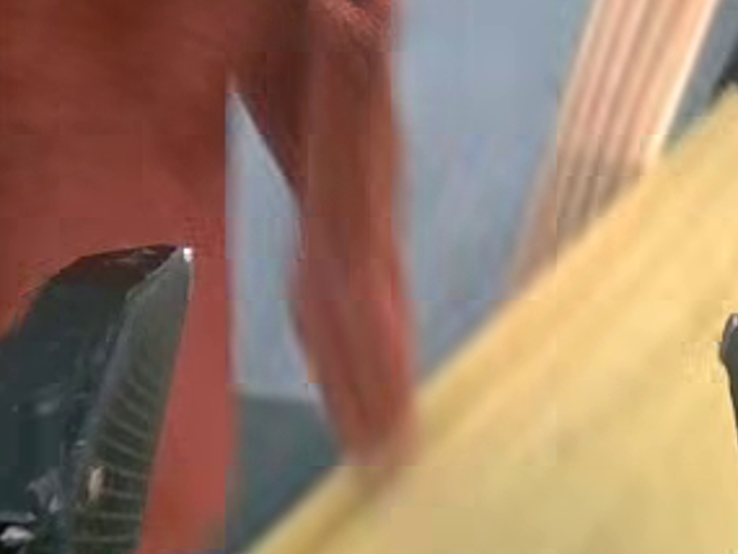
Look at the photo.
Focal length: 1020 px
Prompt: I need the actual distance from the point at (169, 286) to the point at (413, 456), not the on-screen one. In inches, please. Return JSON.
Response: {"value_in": 7}

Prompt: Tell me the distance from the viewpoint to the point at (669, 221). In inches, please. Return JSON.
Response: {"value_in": 14}

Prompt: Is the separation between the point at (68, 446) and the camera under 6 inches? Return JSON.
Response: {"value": true}

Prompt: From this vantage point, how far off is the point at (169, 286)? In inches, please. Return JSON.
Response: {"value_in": 4}

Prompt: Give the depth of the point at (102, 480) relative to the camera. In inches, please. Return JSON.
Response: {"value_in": 3}

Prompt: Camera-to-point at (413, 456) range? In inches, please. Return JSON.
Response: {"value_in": 11}

